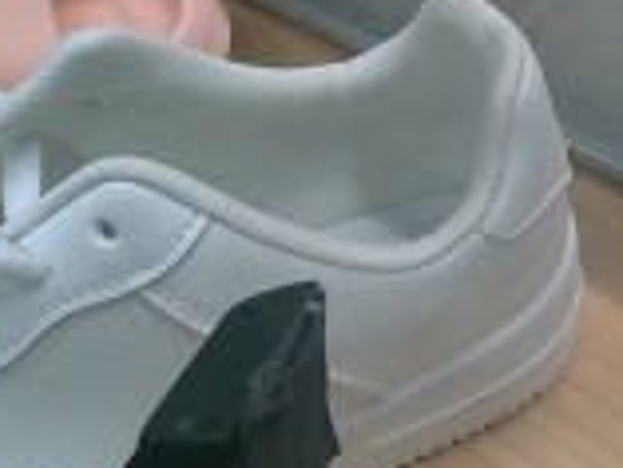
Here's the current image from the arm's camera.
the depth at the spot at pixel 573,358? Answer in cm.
Estimated at 24.7 cm.
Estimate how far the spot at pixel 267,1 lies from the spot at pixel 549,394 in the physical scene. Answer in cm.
Roughly 23.1 cm in a straight line.
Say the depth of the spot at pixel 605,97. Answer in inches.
Approximately 12.7 in.
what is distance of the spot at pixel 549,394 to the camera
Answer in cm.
I'd say 24.0 cm.
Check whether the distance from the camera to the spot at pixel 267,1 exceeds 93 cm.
No.
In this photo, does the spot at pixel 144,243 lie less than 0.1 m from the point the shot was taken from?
No.
